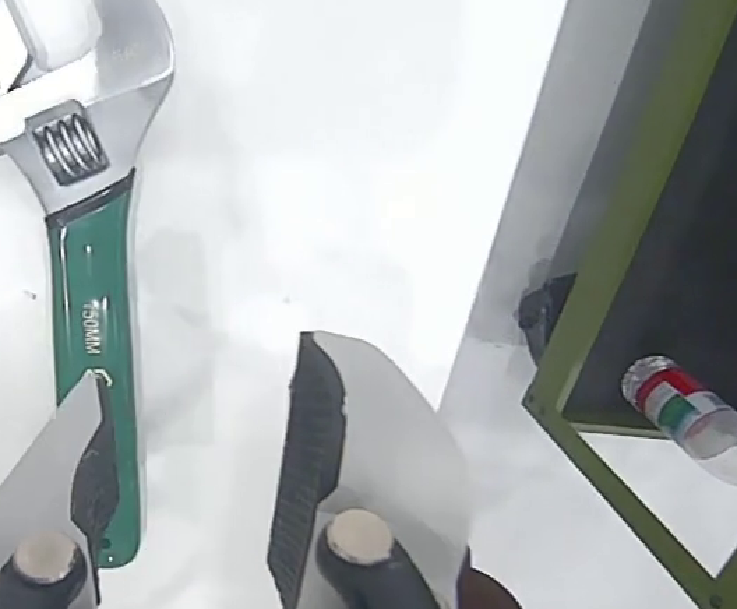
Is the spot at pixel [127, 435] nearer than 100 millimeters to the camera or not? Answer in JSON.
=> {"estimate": false}
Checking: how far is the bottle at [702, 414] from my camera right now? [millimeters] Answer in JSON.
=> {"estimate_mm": 760}
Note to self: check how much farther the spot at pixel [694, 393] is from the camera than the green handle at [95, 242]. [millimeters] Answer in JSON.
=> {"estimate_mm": 648}
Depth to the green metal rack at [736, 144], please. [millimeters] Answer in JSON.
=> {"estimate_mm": 768}
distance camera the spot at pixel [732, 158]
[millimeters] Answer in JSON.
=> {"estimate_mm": 772}
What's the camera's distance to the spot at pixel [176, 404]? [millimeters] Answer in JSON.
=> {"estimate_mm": 168}
